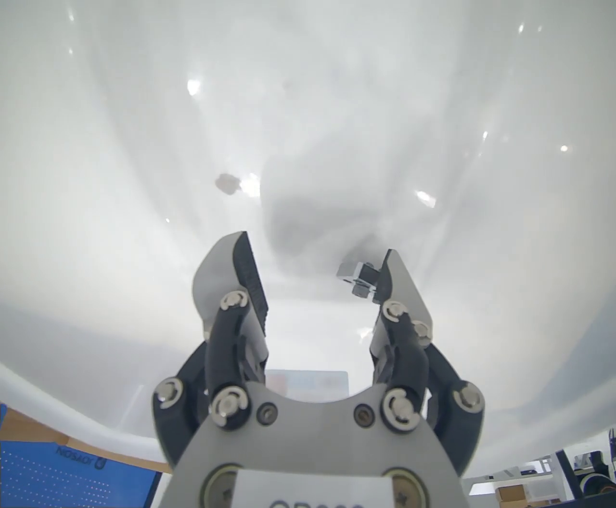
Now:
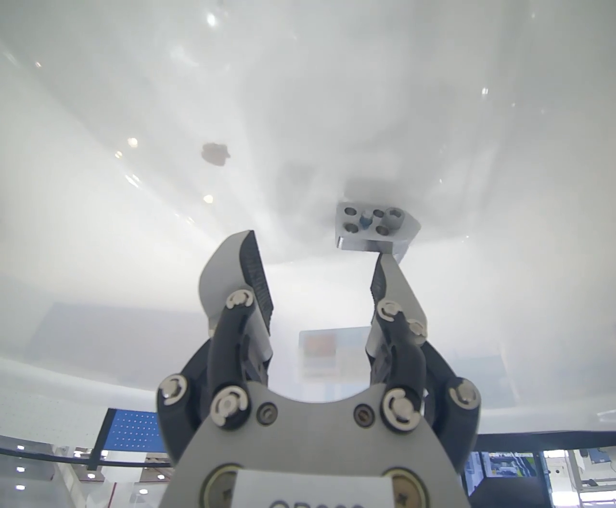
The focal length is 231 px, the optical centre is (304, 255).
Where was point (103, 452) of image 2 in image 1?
out of view
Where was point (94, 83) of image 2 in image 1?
[146, 99]
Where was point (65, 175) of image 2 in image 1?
[64, 159]
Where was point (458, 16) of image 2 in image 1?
[428, 151]
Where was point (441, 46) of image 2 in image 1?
[413, 167]
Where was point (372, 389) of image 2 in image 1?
on the gripper
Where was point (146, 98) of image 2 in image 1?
[188, 127]
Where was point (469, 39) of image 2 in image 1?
[431, 167]
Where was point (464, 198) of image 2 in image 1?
[410, 273]
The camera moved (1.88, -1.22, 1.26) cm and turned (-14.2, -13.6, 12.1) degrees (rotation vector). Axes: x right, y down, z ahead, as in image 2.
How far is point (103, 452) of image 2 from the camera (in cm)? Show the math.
In image 1: out of view, so can't triangulate
Depth by eye ≈ 127.2 cm
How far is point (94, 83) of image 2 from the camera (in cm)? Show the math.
In image 1: (146, 99)
Lens distortion: too large to triangulate
Depth by eye ≈ 8.1 cm
